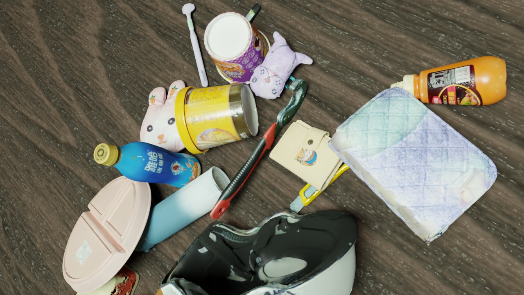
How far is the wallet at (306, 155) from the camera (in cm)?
61.3
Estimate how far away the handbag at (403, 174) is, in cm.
52.6
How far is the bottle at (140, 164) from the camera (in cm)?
62.1
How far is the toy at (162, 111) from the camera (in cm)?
73.5
